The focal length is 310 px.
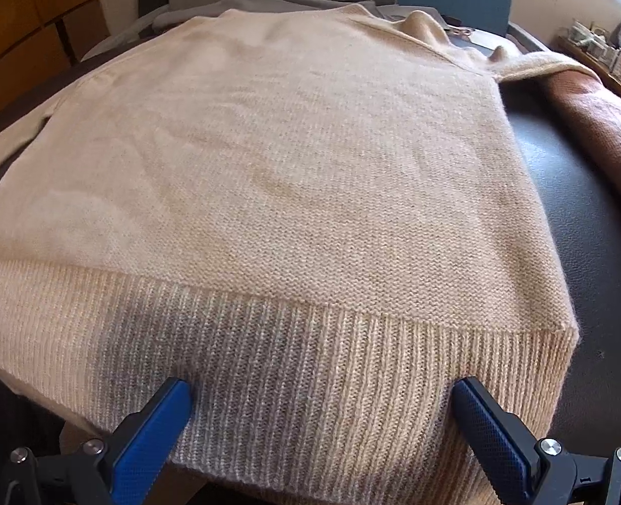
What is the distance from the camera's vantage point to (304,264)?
12.5cm

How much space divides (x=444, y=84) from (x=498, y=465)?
255 millimetres

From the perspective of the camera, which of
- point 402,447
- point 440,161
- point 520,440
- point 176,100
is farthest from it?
point 176,100

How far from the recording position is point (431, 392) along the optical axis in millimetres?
99

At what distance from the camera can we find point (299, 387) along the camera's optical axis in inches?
4.07

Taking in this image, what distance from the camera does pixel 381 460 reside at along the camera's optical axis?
91mm

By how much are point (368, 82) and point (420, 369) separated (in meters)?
0.200

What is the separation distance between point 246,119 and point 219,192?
64 mm

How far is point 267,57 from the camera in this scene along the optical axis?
24.3 centimetres

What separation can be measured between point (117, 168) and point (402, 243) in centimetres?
17.6

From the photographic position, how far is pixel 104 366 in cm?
11.1

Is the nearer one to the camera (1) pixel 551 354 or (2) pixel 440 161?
(1) pixel 551 354

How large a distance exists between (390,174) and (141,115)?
19.2cm

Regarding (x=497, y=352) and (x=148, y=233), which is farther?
(x=148, y=233)

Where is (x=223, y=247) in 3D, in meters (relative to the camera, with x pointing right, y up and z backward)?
(-0.038, 0.003, -0.131)

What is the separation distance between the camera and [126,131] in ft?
0.629

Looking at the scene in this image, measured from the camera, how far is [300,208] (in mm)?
141

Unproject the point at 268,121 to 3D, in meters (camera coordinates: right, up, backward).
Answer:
(-0.026, 0.081, -0.179)

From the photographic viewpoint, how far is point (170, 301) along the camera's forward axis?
120 mm

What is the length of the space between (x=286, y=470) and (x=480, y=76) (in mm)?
324

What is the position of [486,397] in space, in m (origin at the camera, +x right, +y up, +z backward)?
(0.058, -0.046, -0.083)

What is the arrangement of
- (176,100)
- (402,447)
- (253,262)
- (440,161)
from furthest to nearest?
(176,100) → (440,161) → (253,262) → (402,447)

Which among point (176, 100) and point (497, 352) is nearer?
point (497, 352)
